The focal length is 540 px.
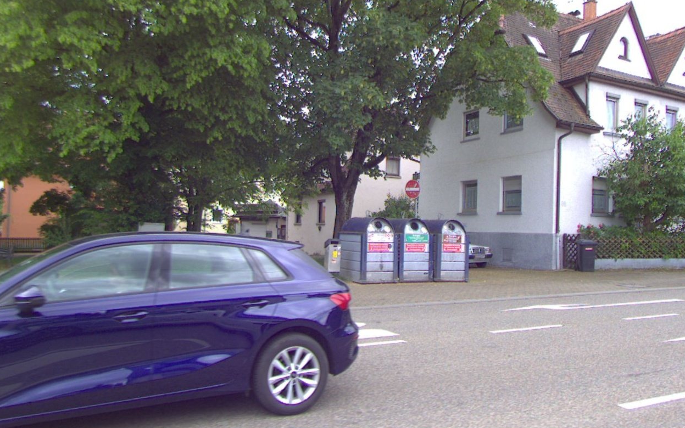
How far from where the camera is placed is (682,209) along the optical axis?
756 inches

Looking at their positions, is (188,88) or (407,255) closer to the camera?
(188,88)

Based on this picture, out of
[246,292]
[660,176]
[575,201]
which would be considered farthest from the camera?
[575,201]

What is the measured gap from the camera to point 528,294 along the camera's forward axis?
12.5m

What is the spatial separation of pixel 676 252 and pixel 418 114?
10.5 m

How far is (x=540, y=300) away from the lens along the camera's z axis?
11.4 meters

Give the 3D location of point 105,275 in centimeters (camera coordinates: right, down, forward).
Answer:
(-182, 45, 416)

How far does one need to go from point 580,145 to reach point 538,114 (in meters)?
1.93

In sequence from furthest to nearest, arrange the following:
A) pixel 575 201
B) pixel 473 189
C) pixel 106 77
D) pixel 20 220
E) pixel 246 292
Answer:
pixel 20 220, pixel 473 189, pixel 575 201, pixel 106 77, pixel 246 292

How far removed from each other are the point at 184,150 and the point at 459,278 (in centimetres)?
816

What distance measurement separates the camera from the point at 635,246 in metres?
19.3

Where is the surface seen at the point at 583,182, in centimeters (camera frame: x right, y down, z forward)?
(909, -112, 2042)

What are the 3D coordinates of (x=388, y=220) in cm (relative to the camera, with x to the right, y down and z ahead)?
(126, 18, 1506)

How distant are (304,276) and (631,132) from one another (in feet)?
60.9

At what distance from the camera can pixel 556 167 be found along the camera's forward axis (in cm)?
1960

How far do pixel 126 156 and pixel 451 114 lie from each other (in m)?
15.2

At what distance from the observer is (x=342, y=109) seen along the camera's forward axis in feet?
44.4

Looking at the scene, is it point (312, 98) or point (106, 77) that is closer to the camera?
point (106, 77)

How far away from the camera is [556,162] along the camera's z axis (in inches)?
776

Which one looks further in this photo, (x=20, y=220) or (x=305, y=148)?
(x=20, y=220)

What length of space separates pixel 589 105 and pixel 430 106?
6525 millimetres

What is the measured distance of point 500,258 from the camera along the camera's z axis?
852 inches

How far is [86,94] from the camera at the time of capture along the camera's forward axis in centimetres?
1242
